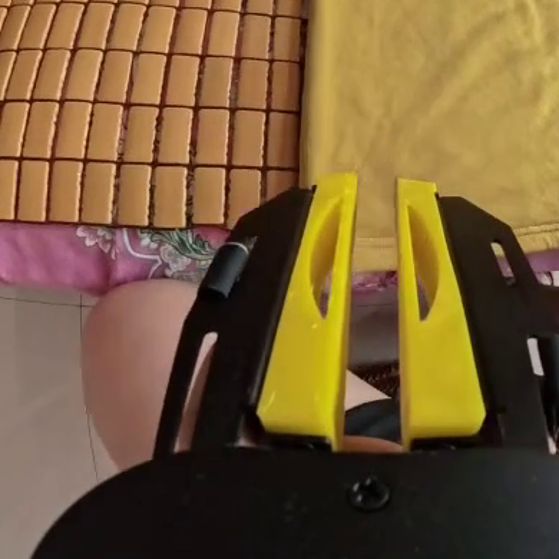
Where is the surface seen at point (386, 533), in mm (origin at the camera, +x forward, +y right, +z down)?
(49, 12, 35)

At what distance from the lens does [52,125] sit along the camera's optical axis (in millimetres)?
248

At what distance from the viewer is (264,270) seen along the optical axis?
0.09 metres

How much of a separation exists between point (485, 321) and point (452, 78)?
0.28 m

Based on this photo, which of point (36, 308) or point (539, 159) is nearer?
point (539, 159)

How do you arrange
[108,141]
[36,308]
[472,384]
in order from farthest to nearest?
[36,308]
[108,141]
[472,384]

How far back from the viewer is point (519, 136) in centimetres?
27.5

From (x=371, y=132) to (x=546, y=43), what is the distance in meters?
0.22

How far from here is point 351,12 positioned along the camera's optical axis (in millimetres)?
266

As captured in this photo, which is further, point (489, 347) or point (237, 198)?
point (237, 198)

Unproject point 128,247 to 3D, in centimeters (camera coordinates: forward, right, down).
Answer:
(26.9, -10.2, -1.8)

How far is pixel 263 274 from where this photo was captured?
3.63 inches

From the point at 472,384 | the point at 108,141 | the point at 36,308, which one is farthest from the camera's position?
the point at 36,308

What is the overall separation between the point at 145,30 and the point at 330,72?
0.466 feet

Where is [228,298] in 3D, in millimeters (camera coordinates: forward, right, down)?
(89, -11, 4)

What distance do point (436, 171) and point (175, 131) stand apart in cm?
18.7

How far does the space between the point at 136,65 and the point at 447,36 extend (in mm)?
251

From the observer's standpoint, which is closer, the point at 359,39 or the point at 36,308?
the point at 359,39

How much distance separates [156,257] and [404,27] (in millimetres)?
260

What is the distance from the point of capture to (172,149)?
25.6cm

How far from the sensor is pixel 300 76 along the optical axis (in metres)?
0.26

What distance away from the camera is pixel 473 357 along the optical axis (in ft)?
0.23

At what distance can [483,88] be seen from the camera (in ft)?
0.89
